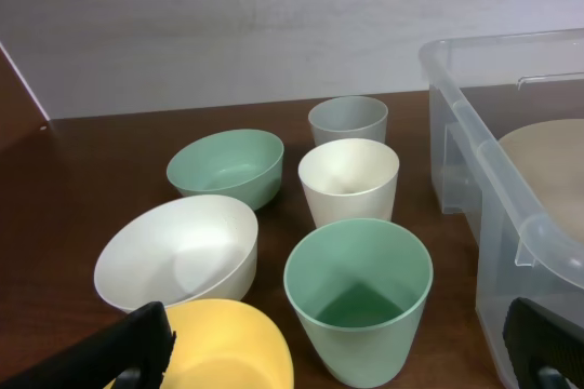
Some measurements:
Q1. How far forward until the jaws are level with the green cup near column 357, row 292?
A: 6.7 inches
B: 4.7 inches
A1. B

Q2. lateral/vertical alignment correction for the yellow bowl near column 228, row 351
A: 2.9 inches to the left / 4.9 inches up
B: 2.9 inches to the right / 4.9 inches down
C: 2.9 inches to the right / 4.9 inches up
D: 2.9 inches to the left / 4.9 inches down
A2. D

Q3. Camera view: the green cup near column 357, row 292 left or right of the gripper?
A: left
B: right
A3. B

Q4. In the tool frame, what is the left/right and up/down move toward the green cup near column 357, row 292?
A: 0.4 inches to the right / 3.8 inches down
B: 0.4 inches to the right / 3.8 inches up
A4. A

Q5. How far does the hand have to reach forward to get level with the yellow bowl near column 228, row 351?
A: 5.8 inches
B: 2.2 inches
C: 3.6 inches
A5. C

